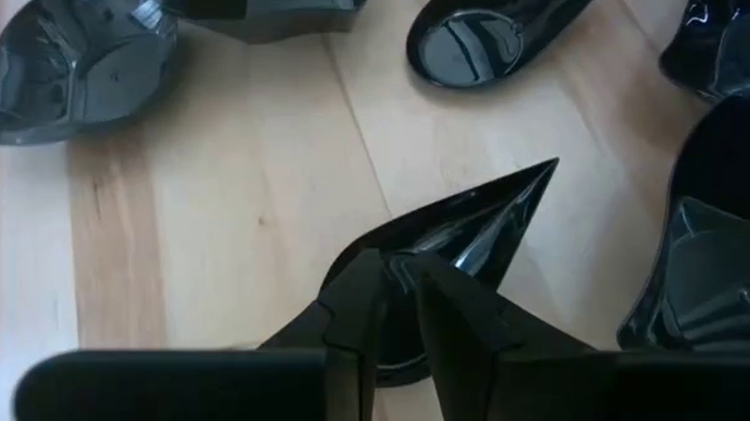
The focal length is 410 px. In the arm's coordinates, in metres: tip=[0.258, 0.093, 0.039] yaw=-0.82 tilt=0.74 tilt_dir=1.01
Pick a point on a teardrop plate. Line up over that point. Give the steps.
Teardrop plate: at (454, 238)
Going straight down, the gripper lands at: (414, 286)
Offset right in the picture ≈ 0.014 m
Offset up in the picture ≈ 0.013 m
Picture right, in the arm's axes = (cos(yaw), sin(yaw)) = (cos(-0.82), sin(-0.82)) = (0.682, -0.731)
Picture up, in the arm's axes = (-sin(yaw), cos(yaw)) = (0.731, 0.682)
Move = offset right × picture right + offset up × picture up = 0.014 × (0.682, -0.731) + 0.013 × (0.731, 0.682) = (0.019, -0.001) m
Target = tip + move = (0.258, 0.093) + (0.019, -0.001) = (0.277, 0.092) m
Length of the move = √(0.019² + (-0.001)²) = 0.019 m
Lined up before moving (within 0.02 m)? 0.019 < 0.02, so yes
